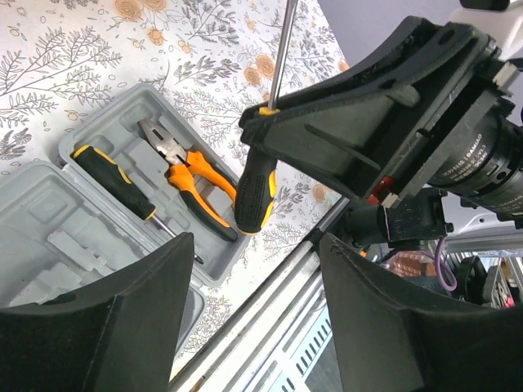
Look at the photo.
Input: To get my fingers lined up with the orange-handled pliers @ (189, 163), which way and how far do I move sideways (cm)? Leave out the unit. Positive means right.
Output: -7.3
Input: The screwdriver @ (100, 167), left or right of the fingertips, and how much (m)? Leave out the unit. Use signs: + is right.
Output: -0.136
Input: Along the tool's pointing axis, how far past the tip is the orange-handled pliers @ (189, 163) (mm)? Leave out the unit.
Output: 163
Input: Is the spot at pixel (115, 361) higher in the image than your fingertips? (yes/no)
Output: no
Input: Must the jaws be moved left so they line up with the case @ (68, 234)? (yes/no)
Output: yes
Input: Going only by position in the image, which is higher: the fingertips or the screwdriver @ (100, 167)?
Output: the screwdriver @ (100, 167)
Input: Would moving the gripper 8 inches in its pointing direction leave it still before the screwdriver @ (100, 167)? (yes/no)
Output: no
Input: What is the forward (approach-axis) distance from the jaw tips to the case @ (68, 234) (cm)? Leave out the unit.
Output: 6.2
